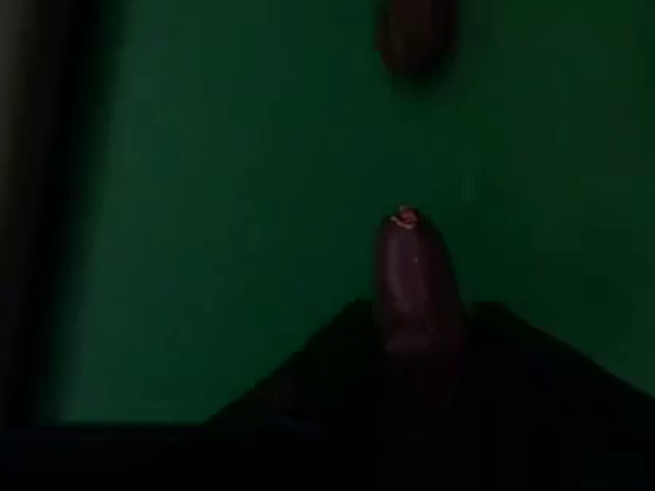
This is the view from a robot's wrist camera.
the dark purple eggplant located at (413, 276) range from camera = 4.2 in.
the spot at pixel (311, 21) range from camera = 7.7 in.
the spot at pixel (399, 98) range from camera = 7.4 in.
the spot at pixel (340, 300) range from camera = 7.8 in.
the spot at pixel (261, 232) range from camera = 8.1 in.
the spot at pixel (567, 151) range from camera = 6.8 in.
